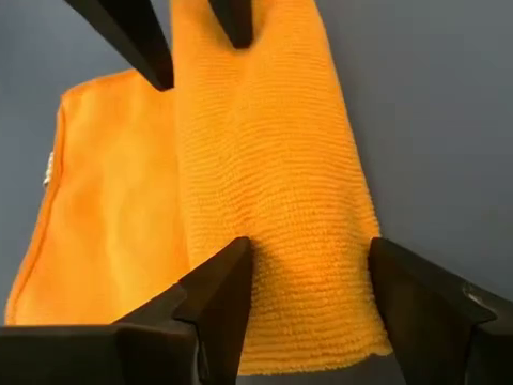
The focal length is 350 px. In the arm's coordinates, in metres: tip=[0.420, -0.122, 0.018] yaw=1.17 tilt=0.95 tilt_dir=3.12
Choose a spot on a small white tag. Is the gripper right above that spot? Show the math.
Small white tag: pixel (48, 169)
Where the gripper would land: (310, 257)
Error right in the picture ~ -0.152 m
Error up in the picture ~ 0.071 m
Picture right, in the arm's axes = (cos(yaw), sin(yaw)) = (cos(1.17), sin(1.17)) = (0.390, 0.921)
Picture up, in the arm's axes = (-sin(yaw), cos(yaw)) = (-0.921, 0.390)
Move = error right * picture right + error up * picture up = -0.152 * (0.390, 0.921) + 0.071 * (-0.921, 0.390) = (-0.125, -0.112) m
New position = tip + move = (0.420, -0.122) + (-0.125, -0.112) = (0.295, -0.234) m
Length of the move = sqrt((-0.125)**2 + (-0.112)**2) = 0.168 m
Lined up (within 0.02 m)? 0.168 >= 0.02, so no
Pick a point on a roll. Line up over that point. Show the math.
Roll: pixel (266, 160)
Where the gripper would land: (310, 257)
Error right in the picture ~ -0.007 m
Error up in the picture ~ 0.030 m
Picture right, in the arm's axes = (cos(yaw), sin(yaw)) = (cos(1.17), sin(1.17)) = (0.390, 0.921)
Picture up, in the arm's axes = (-sin(yaw), cos(yaw)) = (-0.921, 0.390)
Move = error right * picture right + error up * picture up = -0.007 * (0.390, 0.921) + 0.030 * (-0.921, 0.390) = (-0.030, 0.005) m
New position = tip + move = (0.420, -0.122) + (-0.030, 0.005) = (0.390, -0.117) m
Length of the move = sqrt((-0.030)**2 + 0.005**2) = 0.030 m
Already lined up (within 0.02 m)? 0.030 >= 0.02, so no
